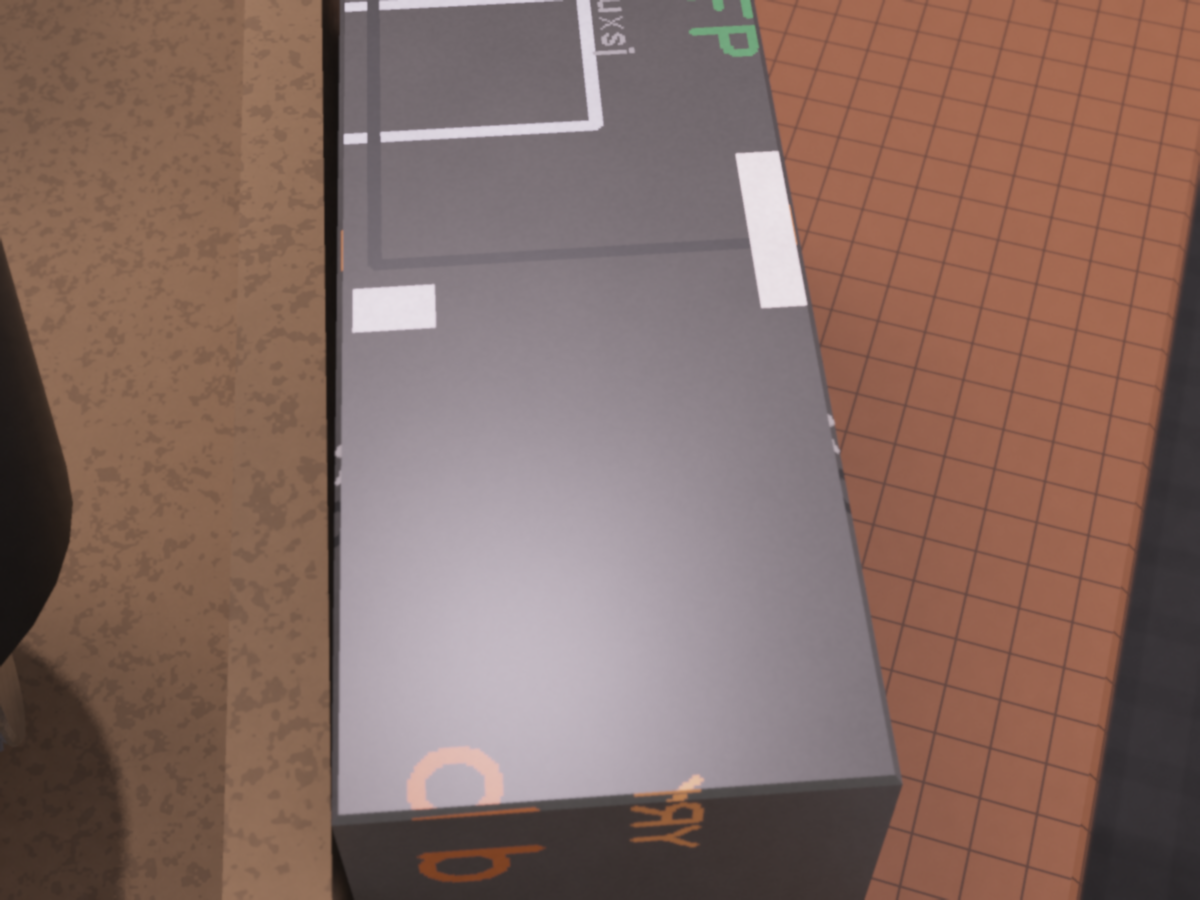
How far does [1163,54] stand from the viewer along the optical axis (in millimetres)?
381

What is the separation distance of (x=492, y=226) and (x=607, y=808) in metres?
0.081

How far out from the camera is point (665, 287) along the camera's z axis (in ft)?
0.726

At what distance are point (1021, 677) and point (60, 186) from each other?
20.7 centimetres

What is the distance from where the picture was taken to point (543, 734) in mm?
186

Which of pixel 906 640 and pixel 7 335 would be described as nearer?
pixel 7 335

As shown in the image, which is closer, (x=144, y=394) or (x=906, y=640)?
(x=906, y=640)

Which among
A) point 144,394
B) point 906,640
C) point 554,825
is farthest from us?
point 144,394

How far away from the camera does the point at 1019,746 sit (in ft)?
0.944

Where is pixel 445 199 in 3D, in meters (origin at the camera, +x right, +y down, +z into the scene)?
(-0.020, -0.032, 0.230)

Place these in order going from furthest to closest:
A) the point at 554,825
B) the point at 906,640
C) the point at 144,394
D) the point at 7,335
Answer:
1. the point at 144,394
2. the point at 906,640
3. the point at 7,335
4. the point at 554,825

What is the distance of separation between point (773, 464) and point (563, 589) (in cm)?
2.9

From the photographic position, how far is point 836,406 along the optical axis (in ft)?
1.074

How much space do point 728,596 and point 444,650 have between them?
0.104 feet

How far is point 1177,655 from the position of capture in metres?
1.245

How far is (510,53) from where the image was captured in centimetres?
24.6

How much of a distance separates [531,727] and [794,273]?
7.0cm

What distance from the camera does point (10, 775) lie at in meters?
0.279

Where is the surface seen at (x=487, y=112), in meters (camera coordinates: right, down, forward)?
(-0.015, -0.046, 0.239)

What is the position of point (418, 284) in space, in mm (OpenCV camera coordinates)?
(-23, -21, 222)

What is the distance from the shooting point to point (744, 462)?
206 mm

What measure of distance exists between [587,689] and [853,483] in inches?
5.43
